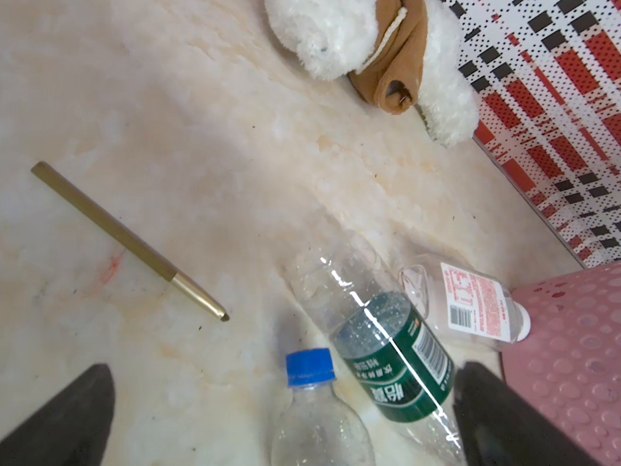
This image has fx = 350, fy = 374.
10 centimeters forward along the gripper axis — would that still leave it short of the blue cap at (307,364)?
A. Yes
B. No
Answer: B
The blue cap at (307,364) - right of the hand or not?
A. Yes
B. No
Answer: A
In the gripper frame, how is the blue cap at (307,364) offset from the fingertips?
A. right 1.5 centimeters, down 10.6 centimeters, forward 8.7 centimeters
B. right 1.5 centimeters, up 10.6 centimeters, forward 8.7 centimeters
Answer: A
